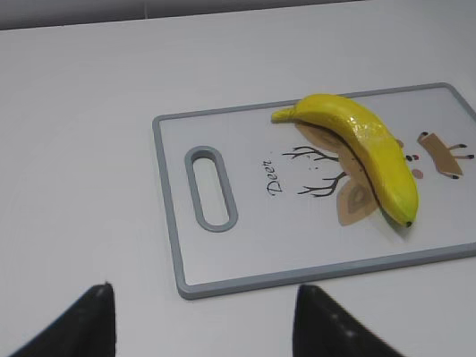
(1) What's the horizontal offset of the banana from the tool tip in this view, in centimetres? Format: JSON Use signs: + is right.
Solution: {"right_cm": 16.1}
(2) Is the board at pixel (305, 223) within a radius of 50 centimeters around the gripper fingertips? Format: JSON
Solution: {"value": true}
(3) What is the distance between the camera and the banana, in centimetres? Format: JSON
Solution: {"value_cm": 43.0}
